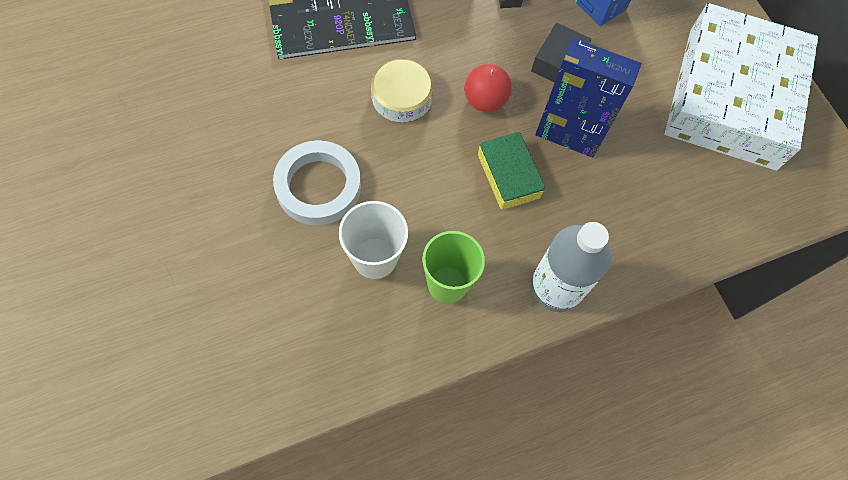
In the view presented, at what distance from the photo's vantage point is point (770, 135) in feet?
2.921

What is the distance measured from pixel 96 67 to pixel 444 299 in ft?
1.931

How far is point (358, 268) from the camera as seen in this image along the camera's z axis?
82.1 centimetres

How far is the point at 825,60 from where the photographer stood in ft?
3.535

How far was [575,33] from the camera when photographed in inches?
38.22

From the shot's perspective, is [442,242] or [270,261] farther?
[270,261]

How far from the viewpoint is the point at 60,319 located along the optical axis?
0.820 meters

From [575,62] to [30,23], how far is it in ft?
2.519

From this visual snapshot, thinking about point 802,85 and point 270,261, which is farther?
point 802,85

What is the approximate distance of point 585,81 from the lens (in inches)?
31.70

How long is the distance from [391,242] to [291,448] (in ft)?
0.892

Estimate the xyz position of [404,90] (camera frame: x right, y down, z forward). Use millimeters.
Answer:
(-26, -201, 922)

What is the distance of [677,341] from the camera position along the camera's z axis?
152.8 cm

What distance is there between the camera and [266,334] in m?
0.824

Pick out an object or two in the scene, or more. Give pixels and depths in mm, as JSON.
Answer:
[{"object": "box", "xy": [743, 87], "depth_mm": 917}, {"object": "can", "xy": [402, 90], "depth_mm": 922}]

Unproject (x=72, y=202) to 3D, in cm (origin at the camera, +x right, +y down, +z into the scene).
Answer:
(-45.0, -4.8, 87.7)

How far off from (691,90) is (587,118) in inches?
6.43

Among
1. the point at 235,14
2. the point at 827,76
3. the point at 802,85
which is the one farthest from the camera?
the point at 827,76
